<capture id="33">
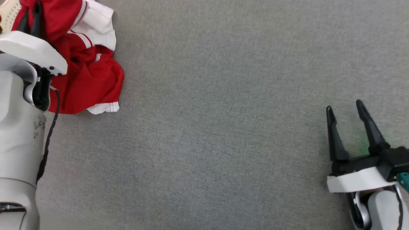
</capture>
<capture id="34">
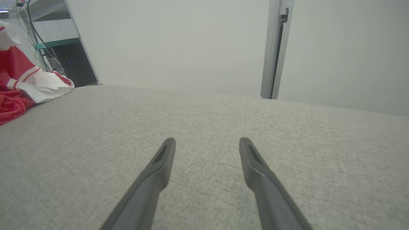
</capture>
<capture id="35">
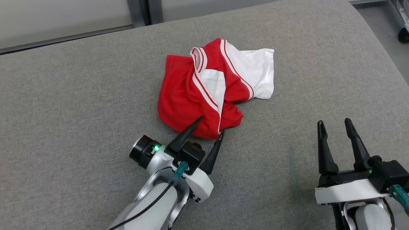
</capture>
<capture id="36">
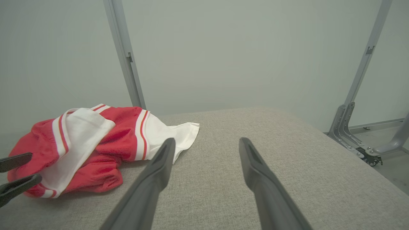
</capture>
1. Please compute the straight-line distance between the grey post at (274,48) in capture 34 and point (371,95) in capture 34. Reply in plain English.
I'd say 289 mm.
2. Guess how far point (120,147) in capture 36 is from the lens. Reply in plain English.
Approximately 217 mm.
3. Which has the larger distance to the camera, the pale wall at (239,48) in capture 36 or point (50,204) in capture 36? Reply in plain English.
the pale wall at (239,48) in capture 36
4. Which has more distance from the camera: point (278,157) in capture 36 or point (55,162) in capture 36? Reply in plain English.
Point (278,157) in capture 36 is deeper.
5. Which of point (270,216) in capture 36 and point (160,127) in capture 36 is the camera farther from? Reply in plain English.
Point (160,127) in capture 36 is further.
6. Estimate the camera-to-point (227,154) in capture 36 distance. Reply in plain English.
Point (227,154) in capture 36 sits about 263 mm away.
